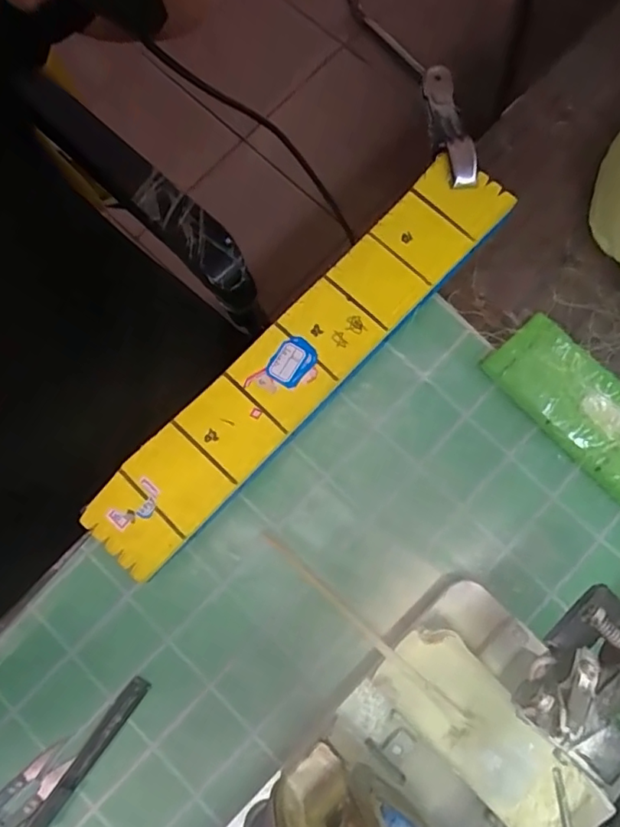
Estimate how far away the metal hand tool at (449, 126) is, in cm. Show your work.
Edge pixels: (428, 68), (468, 187)
True size across the view ≈ 9.1 cm
Apparent size = sqrt((468 - 428)^2 + (187 - 68)^2) = 126 px
Focal length ≈ 580 px
Depth = focal length * true size / apparent size = 580 * 9.1 / 126 = 41.9 cm
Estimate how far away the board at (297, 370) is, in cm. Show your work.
Edge pixels: (481, 172), (107, 552)
True size across the view ≈ 34.5 cm
Apparent size = sqrt((481 - 107)^2 + (552 - 172)^2) = 533 px
Depth = focal length * true size / apparent size = 580 * 34.5 / 533 = 37.5 cm
